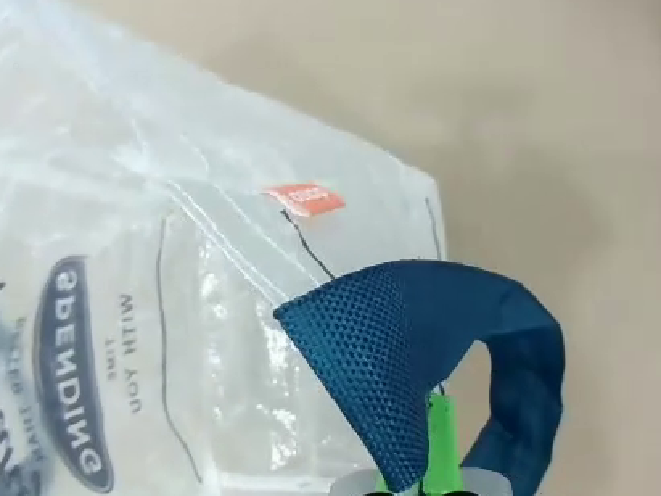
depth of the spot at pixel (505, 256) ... 39.2 centimeters
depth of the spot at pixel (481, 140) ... 39.6 centimeters
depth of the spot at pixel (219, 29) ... 46.8 centimeters
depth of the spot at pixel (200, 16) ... 47.4 centimeters
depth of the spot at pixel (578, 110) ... 37.2 centimeters
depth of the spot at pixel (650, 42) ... 35.1 centimeters
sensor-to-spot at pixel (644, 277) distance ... 35.8 centimeters
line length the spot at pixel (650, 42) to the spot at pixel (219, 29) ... 33.8 centimeters
